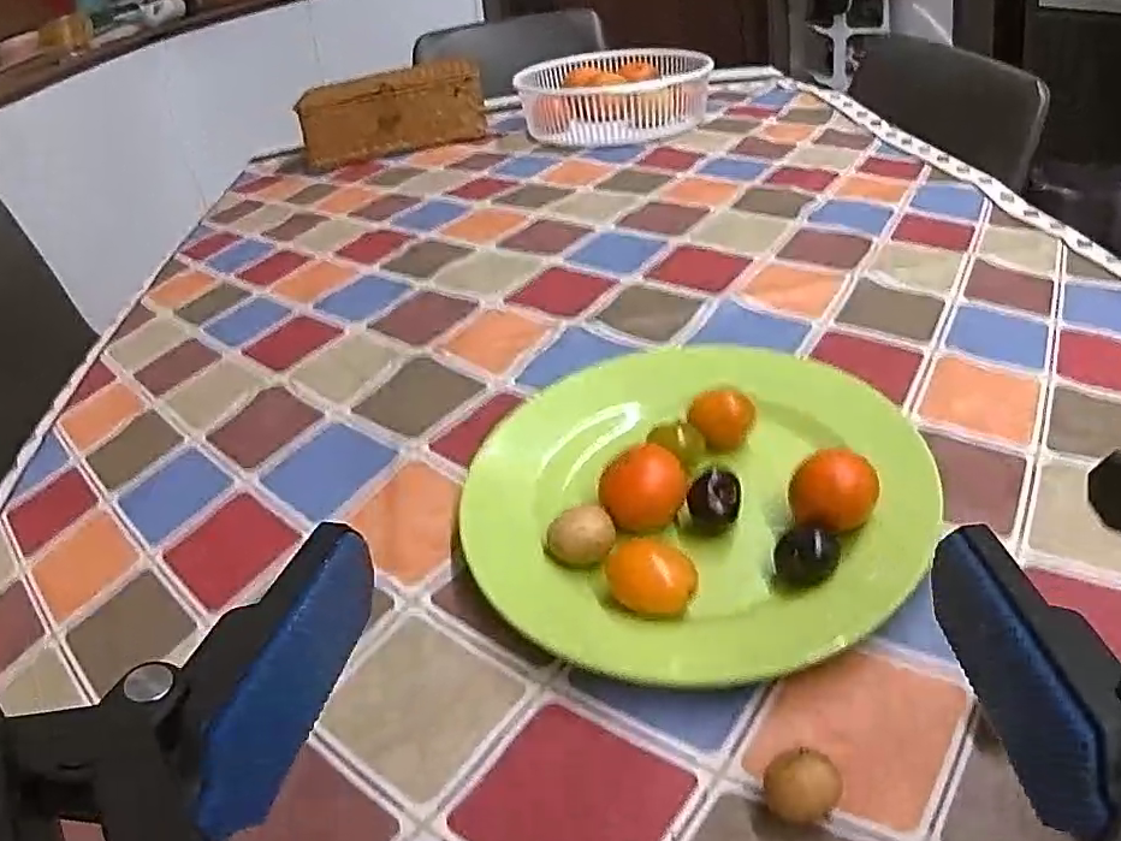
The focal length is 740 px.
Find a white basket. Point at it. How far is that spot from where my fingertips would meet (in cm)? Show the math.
Where the fingertips would meet: pixel (651, 519), depth ~ 13.1 cm
White basket: pixel (670, 104), depth ~ 89.9 cm
Forward = object depth - fingertip depth = 89.9 - 13.1 = 76.8 cm
Right of the fingertips ~ 2.3 cm
Down from the fingertips ~ -31.4 cm
Straight-line distance = sqrt(forward**2 + right**2 + down**2) = sqrt(76.8**2 + 2.3**2 + (-31.4)**2) = 83.0 cm
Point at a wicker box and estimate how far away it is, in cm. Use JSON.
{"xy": [409, 108], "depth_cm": 91.3}
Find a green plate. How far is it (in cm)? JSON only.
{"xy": [743, 631], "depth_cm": 26.6}
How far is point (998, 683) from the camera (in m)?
0.085
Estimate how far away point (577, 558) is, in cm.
30.0
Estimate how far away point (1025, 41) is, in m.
1.762
